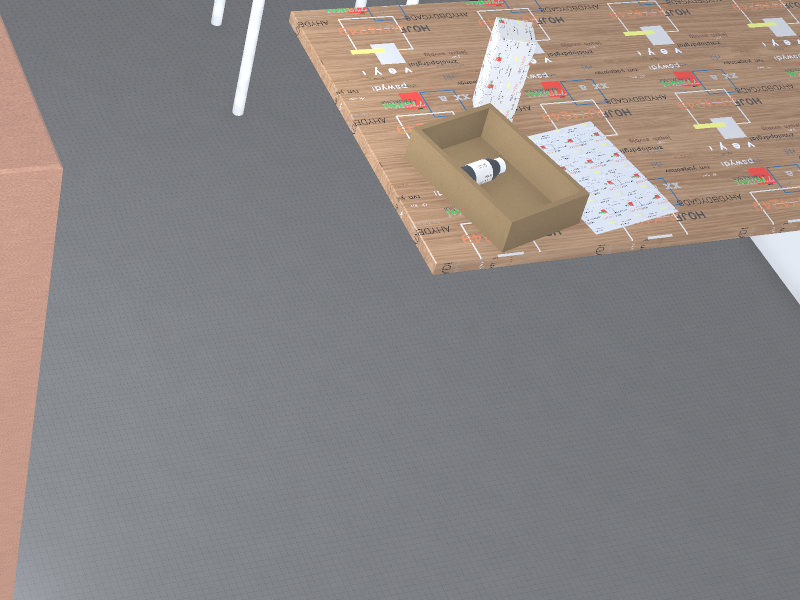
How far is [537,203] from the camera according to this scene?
144.96 inches

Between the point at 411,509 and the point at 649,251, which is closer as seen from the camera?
the point at 411,509

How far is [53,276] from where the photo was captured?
4215 millimetres

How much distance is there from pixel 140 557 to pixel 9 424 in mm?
1099

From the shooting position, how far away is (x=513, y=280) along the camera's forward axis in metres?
4.532

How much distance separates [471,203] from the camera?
11.756ft

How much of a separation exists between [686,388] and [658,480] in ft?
1.042

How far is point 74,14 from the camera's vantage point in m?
4.945

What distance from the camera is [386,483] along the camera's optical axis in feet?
13.022

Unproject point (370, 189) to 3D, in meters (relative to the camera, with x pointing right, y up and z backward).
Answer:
(-0.072, 0.270, -4.671)

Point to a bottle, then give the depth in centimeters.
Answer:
(485, 169), 366.0 centimeters

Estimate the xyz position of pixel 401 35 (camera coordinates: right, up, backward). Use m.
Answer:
(0.003, 0.555, -4.010)

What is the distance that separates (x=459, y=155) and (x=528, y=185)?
14.8 cm

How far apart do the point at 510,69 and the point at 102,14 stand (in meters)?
1.592

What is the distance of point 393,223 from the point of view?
459.4cm

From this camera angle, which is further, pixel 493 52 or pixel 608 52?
pixel 608 52

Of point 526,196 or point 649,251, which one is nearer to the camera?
point 526,196

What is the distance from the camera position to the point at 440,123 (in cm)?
368.4
